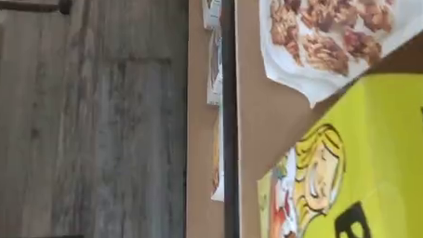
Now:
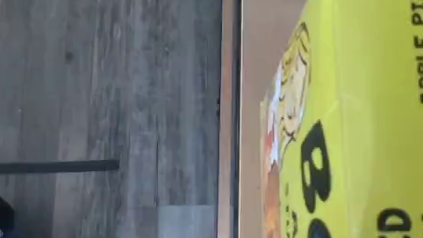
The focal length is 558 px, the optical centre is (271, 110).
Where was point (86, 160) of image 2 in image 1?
[51, 236]
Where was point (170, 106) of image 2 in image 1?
[136, 179]
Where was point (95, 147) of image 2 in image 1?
[59, 222]
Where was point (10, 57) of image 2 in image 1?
out of view
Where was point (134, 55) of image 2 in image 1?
[100, 130]
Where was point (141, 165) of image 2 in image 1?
out of view
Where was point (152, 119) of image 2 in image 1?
[118, 193]
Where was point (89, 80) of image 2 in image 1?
[55, 156]
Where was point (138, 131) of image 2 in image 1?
[103, 205]
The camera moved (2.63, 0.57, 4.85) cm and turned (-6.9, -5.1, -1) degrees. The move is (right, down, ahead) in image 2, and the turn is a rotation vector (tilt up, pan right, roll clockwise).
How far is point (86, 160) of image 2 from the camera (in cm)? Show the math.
Same point in image 1: (51, 236)
Lens distortion: small
Without the rotation = (51, 236) rotated by (6.9, 5.1, 1) degrees = (109, 161)
Disparity in x = 109 − 86 = 23 px
Pixels from centre = 109 − 271 = -162 px
Depth = (focal length × move right − pixels from centre × move ahead) ÷ disparity = (558 × 2.63 − (-162) × 4.85) ÷ 23 = (1467.54 − (-785.7)) ÷ 23 = 2253.24 ÷ 23 = 98.0 cm
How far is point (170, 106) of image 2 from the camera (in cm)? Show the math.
Same point in image 1: (136, 179)
Lens distortion: small
Without the rotation = (136, 179) rotated by (6.9, 5.1, 1) degrees = (188, 109)
Disparity in x = 188 − 170 = 18 px
Pixels from centre = 188 − 271 = -83 px
Depth = (focal length × move right − pixels from centre × move ahead) ÷ disparity = (558 × 2.63 − (-83) × 4.85) ÷ 18 = (1467.54 − (-402.55)) ÷ 18 = 1870.09 ÷ 18 = 103.9 cm
